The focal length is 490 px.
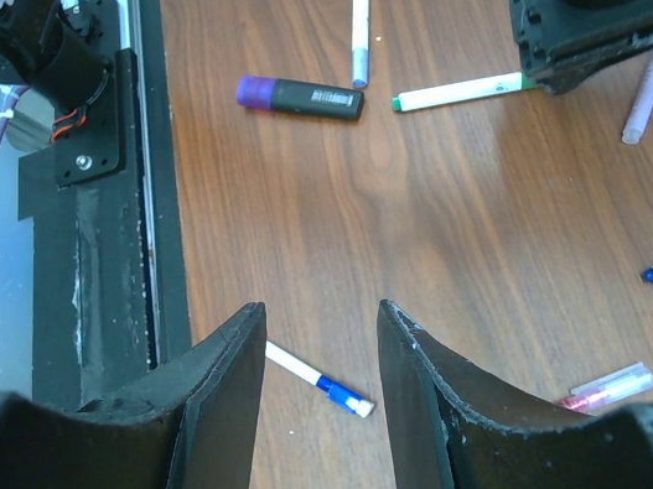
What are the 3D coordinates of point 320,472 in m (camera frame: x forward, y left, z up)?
(0.323, 0.004, -0.153)

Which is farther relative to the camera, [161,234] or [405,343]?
[161,234]

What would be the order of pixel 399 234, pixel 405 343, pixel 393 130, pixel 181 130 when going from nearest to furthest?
1. pixel 405 343
2. pixel 399 234
3. pixel 393 130
4. pixel 181 130

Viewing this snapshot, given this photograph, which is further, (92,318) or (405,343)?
(92,318)

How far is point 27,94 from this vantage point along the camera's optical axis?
488 mm

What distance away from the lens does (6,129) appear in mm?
484

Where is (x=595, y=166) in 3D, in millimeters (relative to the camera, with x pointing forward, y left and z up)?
(325, -180, 52)

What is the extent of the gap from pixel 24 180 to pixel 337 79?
0.312 m

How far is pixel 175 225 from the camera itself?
409mm

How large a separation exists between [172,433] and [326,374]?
0.286m

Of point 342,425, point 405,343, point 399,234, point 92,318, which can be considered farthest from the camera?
point 92,318

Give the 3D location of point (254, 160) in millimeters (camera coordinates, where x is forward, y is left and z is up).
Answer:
(401, 59, 69)

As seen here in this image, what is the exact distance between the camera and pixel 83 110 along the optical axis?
44.7 cm

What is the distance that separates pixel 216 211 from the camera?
15.70 inches

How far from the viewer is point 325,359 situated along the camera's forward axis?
342 mm

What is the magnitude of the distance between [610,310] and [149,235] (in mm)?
350

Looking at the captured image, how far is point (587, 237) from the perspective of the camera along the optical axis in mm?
315

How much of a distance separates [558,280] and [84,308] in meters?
0.365

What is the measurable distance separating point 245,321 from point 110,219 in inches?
13.52

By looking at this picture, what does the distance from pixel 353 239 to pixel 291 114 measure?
0.121 meters

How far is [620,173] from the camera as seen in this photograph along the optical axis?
0.320m

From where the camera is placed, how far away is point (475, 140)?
353 millimetres
